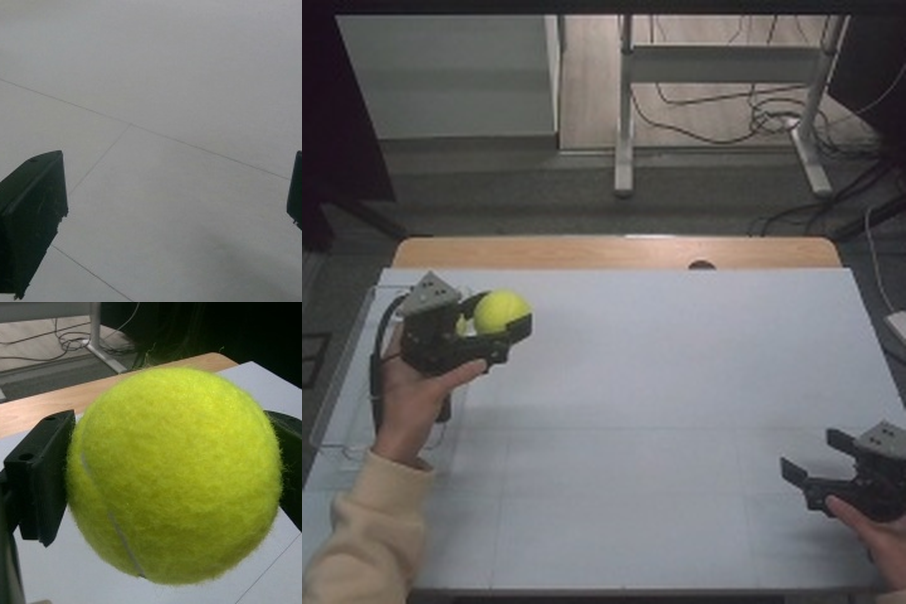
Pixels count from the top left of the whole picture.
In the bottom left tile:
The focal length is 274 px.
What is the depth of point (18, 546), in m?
0.240
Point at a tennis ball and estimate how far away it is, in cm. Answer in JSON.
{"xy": [173, 475], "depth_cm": 7.2}
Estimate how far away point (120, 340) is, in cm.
223.3
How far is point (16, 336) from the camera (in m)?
2.025
